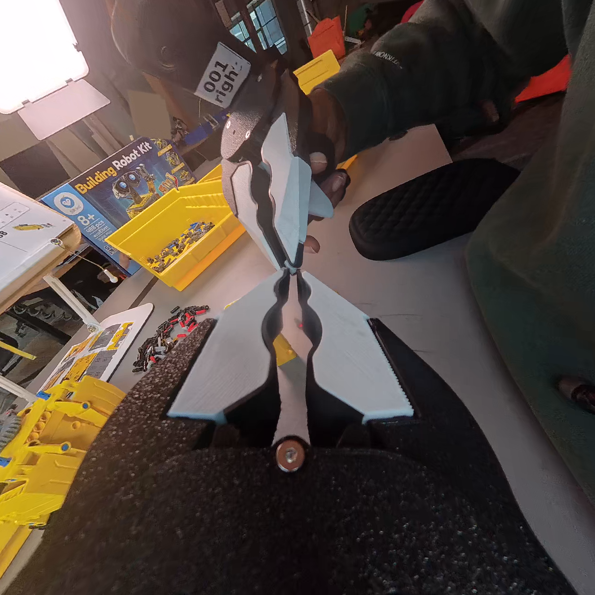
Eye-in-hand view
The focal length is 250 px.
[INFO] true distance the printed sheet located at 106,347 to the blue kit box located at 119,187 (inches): 16
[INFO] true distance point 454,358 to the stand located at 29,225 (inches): 22
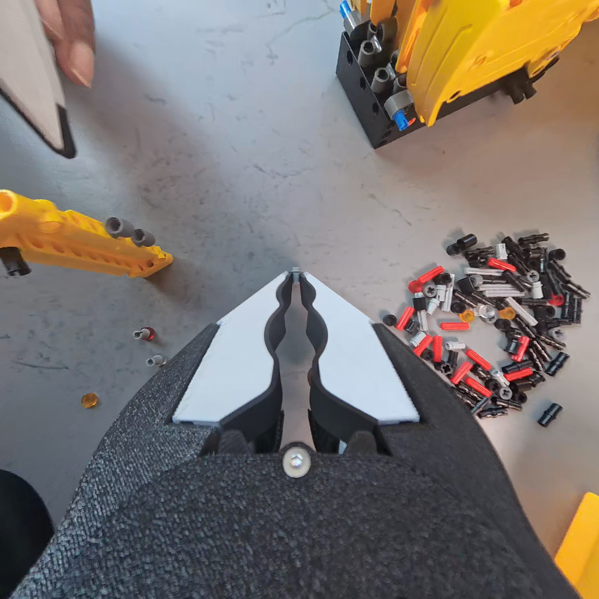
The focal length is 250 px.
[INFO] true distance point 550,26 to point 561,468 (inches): 9
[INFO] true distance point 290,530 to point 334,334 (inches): 2
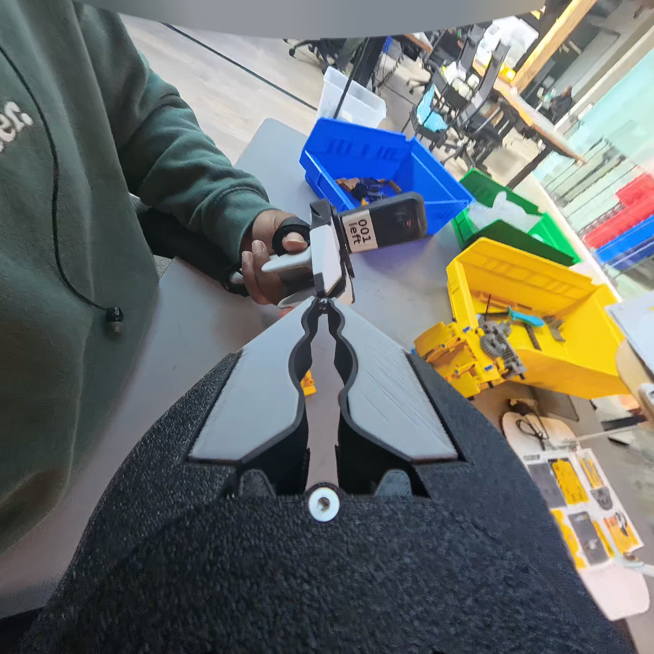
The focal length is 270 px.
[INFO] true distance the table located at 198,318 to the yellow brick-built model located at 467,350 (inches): 12
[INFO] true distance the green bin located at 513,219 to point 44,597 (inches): 32
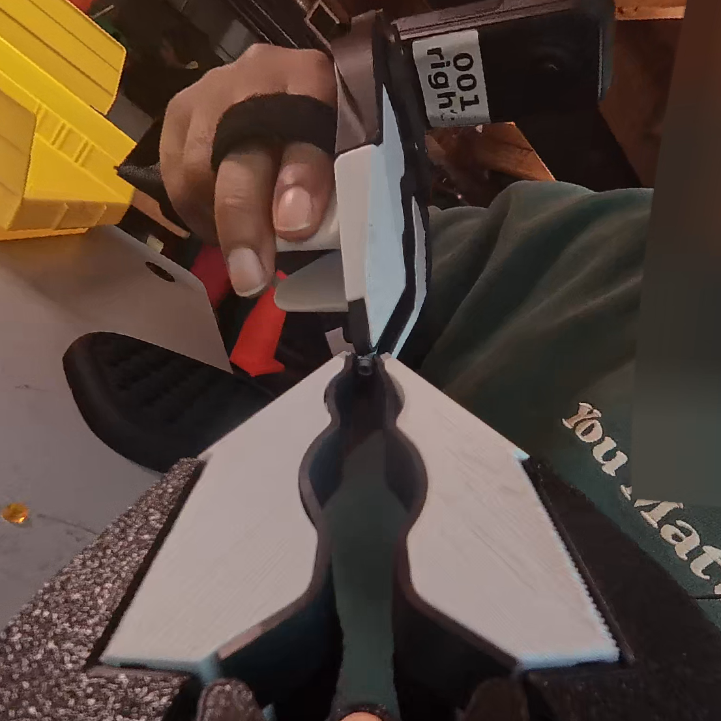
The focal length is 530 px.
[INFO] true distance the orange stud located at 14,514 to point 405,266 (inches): 7
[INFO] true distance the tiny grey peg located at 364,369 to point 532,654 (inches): 3
